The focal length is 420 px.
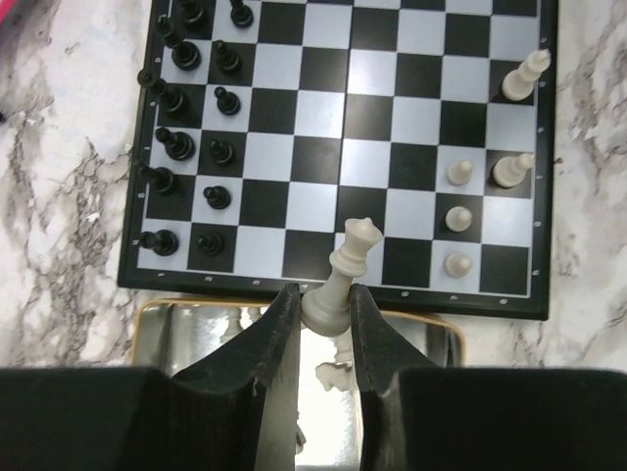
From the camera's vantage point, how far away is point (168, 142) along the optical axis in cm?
27.0

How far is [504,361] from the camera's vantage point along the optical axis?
0.27 m

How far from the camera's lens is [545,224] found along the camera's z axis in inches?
10.36

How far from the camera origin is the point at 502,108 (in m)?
0.27

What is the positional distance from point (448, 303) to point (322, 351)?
0.09 metres

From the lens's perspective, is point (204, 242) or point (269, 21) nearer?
point (204, 242)

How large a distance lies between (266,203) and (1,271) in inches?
7.77

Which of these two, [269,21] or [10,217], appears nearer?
[269,21]

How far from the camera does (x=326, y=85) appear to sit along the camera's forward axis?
11.29 inches

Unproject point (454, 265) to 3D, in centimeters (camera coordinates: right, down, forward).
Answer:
(8.9, 1.9, 26.1)

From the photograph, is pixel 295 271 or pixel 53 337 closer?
pixel 295 271

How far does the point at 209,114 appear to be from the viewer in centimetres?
29.3

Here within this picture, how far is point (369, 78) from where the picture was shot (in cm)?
28.4

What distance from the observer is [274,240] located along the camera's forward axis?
0.28 m

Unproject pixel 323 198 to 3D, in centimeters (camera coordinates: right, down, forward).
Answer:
(0.7, -2.4, 27.9)

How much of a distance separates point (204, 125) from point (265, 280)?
0.11m

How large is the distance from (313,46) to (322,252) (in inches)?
5.53
